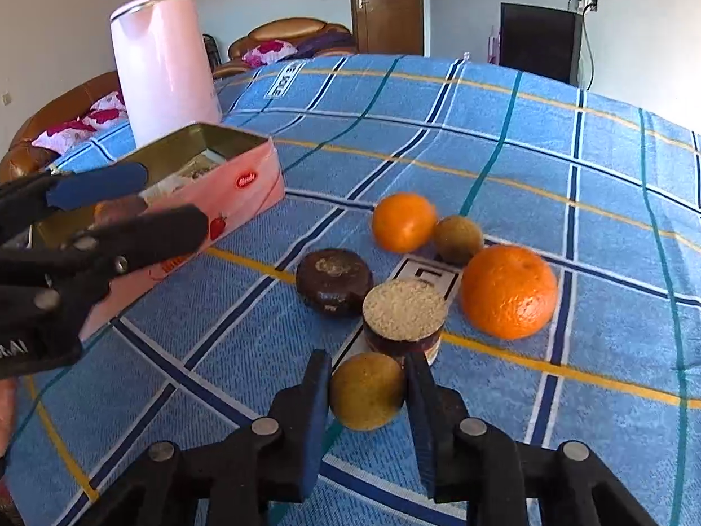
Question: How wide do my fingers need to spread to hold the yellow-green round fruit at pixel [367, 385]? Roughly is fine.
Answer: 2 centimeters.

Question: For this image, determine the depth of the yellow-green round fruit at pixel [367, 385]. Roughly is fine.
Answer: 10 centimeters.

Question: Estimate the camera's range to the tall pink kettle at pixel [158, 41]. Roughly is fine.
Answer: 30 centimeters.

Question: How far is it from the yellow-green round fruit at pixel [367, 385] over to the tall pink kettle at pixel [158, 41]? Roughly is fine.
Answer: 45 centimeters.

